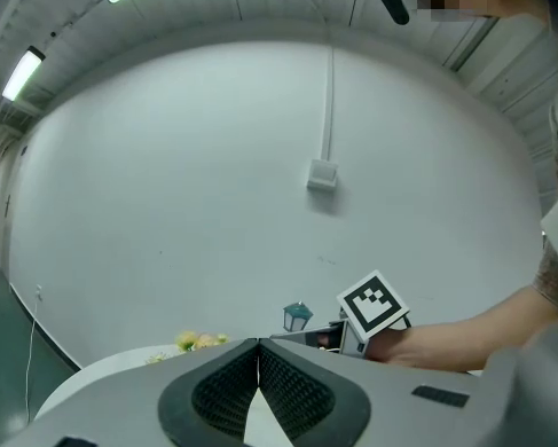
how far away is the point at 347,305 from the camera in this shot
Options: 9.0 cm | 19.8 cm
19.8 cm
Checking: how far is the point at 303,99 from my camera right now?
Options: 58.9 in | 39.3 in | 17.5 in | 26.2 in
26.2 in
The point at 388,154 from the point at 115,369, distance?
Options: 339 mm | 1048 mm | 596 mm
1048 mm
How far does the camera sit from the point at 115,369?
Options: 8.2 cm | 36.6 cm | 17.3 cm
17.3 cm
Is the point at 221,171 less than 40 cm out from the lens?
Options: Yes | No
No
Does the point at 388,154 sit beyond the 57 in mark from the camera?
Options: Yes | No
No
